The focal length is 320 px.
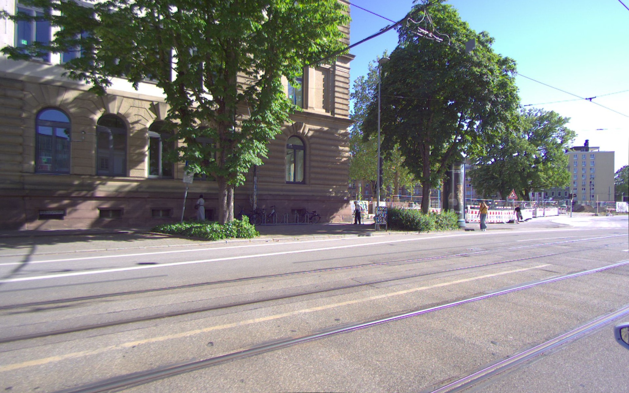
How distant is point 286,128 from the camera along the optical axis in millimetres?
20384

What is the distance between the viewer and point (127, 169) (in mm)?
16103

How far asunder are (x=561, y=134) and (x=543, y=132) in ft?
9.95

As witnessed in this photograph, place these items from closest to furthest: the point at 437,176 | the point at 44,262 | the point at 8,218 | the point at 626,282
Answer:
the point at 626,282 → the point at 44,262 → the point at 8,218 → the point at 437,176

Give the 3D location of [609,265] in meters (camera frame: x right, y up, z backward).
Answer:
(6.95, -1.53, -7.66)

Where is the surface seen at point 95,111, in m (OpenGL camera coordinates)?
(-10.60, 4.03, -15.43)

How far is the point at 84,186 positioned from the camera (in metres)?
15.1

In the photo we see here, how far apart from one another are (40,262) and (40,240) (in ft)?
14.3

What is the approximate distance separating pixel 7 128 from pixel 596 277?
20501 mm

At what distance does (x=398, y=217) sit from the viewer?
18380 millimetres

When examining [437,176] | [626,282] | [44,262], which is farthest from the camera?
[437,176]

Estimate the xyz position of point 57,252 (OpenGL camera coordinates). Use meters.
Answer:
(-7.14, -1.42, -8.89)

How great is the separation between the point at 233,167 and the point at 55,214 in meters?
9.34

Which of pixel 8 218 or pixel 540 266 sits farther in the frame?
pixel 8 218

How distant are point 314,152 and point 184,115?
1026cm

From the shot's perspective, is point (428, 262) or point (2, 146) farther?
point (2, 146)

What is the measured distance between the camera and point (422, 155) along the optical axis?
759 inches

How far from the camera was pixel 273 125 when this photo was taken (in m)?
15.4

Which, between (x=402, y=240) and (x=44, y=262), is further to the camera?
(x=402, y=240)

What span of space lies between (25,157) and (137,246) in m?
8.75

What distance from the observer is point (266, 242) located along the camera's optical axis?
11.5 m

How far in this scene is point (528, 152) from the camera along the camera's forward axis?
5996 cm

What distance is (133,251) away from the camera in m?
8.93
